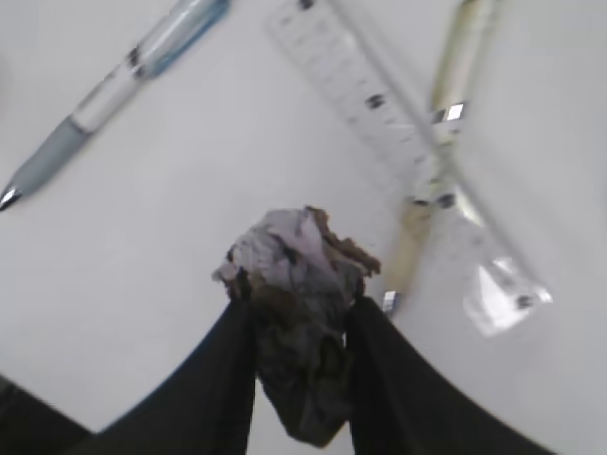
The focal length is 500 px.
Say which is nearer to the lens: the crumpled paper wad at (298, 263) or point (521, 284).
crumpled paper wad at (298, 263)

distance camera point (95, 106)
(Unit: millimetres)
211

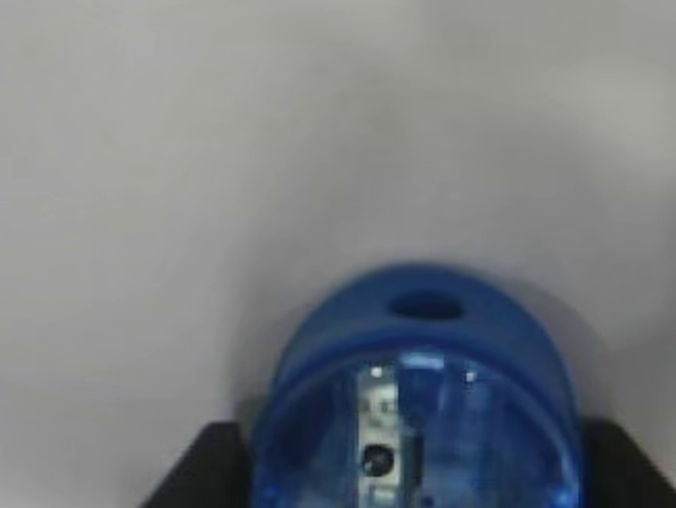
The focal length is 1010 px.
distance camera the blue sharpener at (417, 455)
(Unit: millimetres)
103

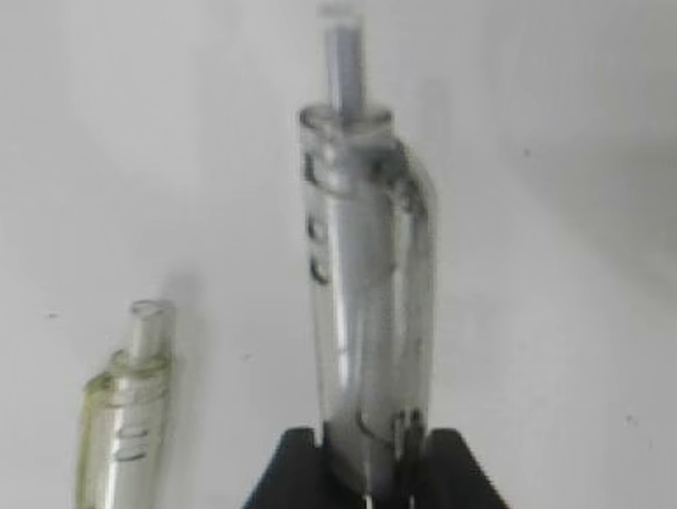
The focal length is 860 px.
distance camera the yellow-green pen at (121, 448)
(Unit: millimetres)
165

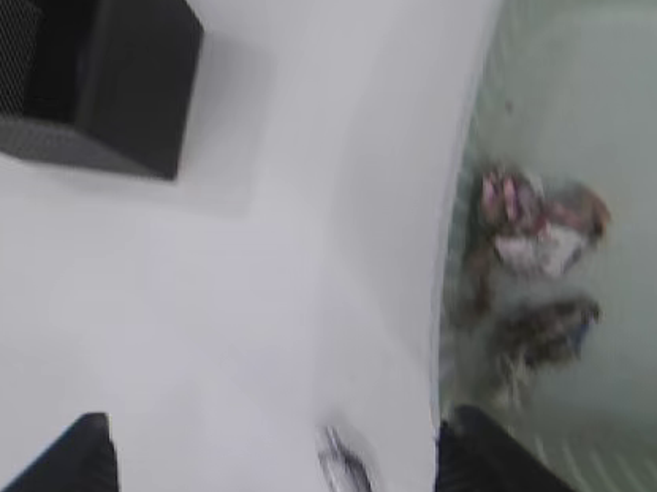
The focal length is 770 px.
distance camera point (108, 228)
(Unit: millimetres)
323

